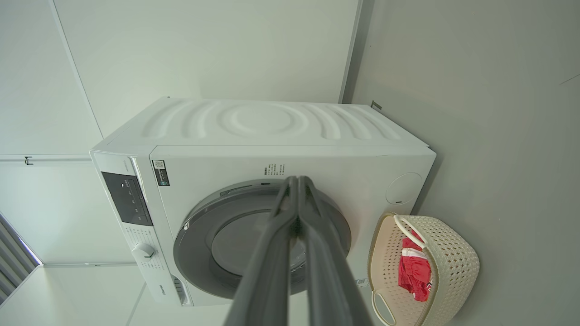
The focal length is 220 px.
For my depth test, please say which of pixel (224, 174) and the pale wall seen at (204, 45) is the farther object.
pale wall seen at (204, 45)
How much more depth does pixel (356, 237) have than pixel (426, 228)? Report lengths in m. Digits only.
0.139
Say how far the pale wall seen at (204, 45) is from pixel (356, 237). Report lengths in m. Digits only.
0.914
ok so pixel (361, 38) and pixel (350, 222), which one is further away from the camera in this shot
pixel (361, 38)
Report the depth value at pixel (323, 183). Report lengths in m. Digits only.
0.516
